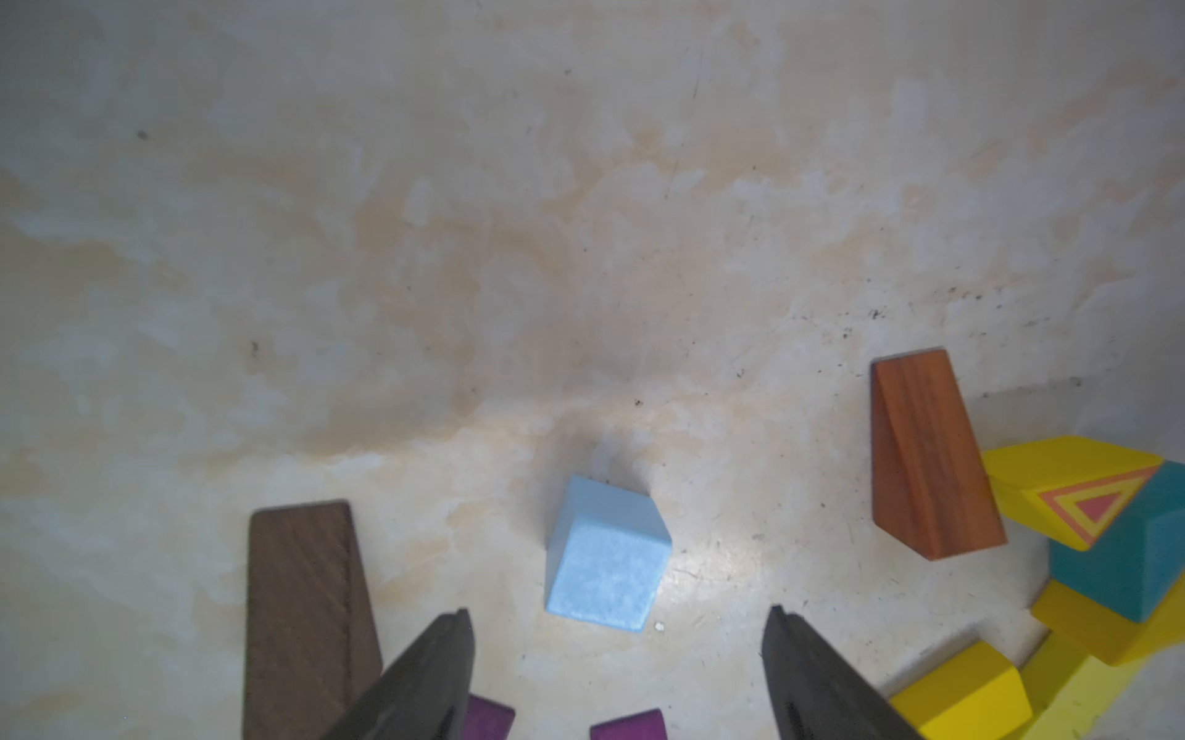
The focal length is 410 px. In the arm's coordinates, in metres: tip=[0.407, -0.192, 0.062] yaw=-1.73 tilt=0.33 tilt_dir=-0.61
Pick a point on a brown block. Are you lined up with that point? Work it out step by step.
Brown block: pixel (932, 491)
Spot straight below the gripper: (596, 573)
Offset right in the picture ≈ 0.115 m
Offset up in the picture ≈ 0.010 m
Picture right, in the arm's axes = (cos(yaw), sin(yaw)) = (cos(-1.73), sin(-1.73)) = (-0.159, -0.987)
Picture up, in the arm's axes = (-sin(yaw), cos(yaw)) = (0.987, -0.159)
Move = offset right · picture right + offset up · picture up = 0.115 · (-0.159, -0.987) + 0.010 · (0.987, -0.159) = (-0.008, -0.115) m
New position = tip + move = (0.407, -0.192) + (-0.008, -0.115) = (0.399, -0.307) m
Length of the move = √((-0.008)² + (-0.115)²) = 0.115 m
Lined up (within 0.02 m)? 0.115 ≥ 0.02, so no
